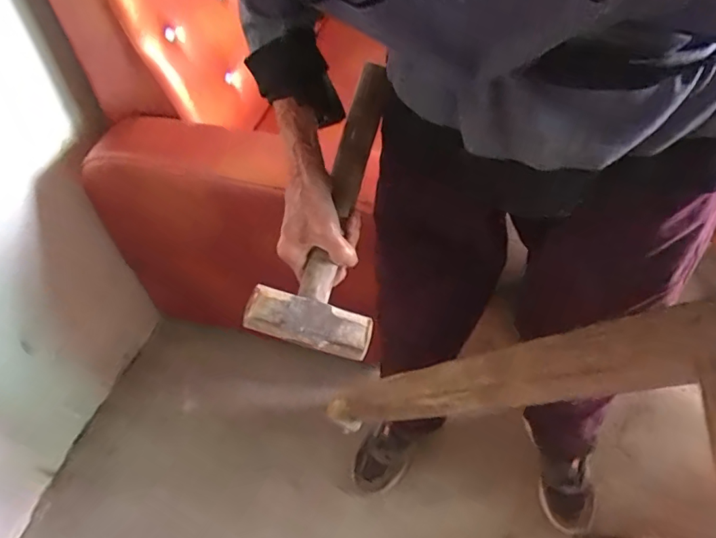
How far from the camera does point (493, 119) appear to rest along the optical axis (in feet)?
1.333

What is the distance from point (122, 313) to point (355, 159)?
829 millimetres

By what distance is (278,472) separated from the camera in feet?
3.518

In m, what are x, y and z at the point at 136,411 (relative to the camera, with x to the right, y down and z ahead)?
(-0.497, 0.320, 1.107)

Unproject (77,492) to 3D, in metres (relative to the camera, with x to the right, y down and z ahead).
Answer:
(-0.569, 0.453, 1.000)

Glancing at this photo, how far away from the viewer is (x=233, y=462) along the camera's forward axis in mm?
1073

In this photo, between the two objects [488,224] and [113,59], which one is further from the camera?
[113,59]

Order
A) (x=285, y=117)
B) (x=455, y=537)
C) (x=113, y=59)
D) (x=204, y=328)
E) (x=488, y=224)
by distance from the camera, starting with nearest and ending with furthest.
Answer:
(x=285, y=117) < (x=488, y=224) < (x=113, y=59) < (x=455, y=537) < (x=204, y=328)

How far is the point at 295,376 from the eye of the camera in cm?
118.9

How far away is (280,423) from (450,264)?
649 millimetres

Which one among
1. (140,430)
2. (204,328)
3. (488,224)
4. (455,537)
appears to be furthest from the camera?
(204,328)

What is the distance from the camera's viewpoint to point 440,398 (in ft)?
1.794

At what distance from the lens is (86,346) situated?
105.7 centimetres

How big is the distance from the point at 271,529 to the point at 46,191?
0.774 m

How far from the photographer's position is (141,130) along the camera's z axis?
0.899 metres

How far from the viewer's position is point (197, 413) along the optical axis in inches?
43.78

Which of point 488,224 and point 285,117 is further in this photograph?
point 488,224

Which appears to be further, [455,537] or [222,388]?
[222,388]

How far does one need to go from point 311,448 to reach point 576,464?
21.56 inches

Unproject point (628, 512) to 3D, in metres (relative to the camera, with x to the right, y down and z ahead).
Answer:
(0.521, 0.468, 0.951)

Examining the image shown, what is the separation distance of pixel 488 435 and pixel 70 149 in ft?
3.301

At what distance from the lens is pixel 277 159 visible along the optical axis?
1242mm

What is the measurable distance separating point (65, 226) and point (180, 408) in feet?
1.512
